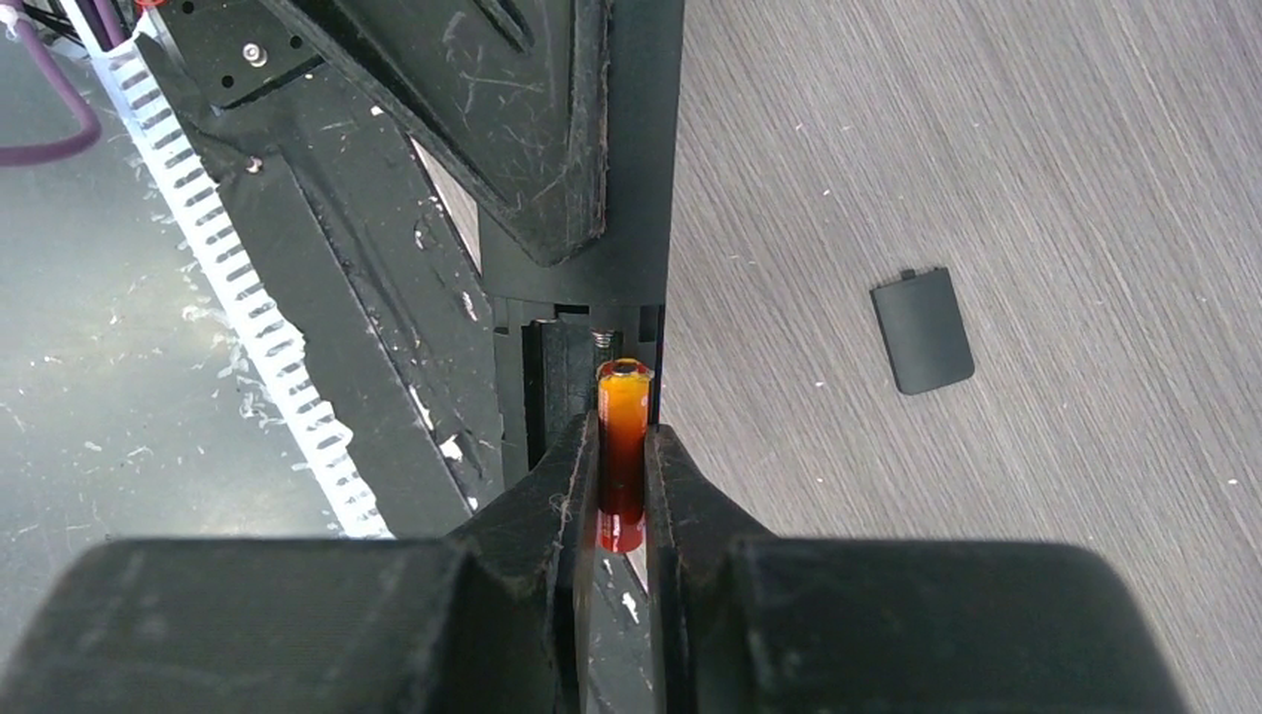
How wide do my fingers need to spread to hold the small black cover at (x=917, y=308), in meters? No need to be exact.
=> about 0.04 meters
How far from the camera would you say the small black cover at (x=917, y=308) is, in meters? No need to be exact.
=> about 0.31 meters
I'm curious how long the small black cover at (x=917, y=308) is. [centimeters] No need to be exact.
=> about 6 centimeters
